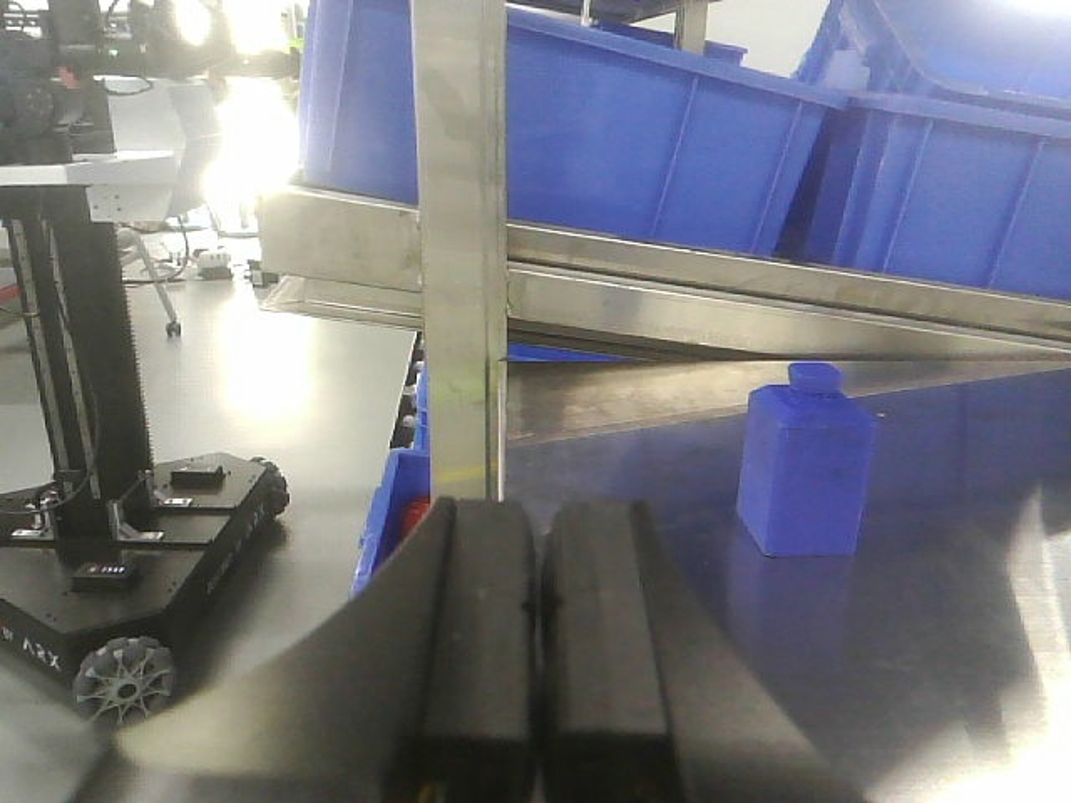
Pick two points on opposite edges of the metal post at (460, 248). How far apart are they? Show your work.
True size ≈ 6.1 cm
Opposite edges: (422, 249), (504, 248)
Apparent size = √((504 − 422)² + (249 − 248)²) = 82 px
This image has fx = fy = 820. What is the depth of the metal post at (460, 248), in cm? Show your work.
Distance = focal length × true size / apparent size = 820 × 6.1 / 82 = 61.0 cm
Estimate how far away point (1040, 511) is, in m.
0.442
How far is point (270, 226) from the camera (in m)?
0.654
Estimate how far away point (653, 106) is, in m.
0.711
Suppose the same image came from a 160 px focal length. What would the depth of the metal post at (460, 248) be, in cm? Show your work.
Distance = focal length × true size / apparent size = 160 × 6.1 / 82 = 11.9 cm
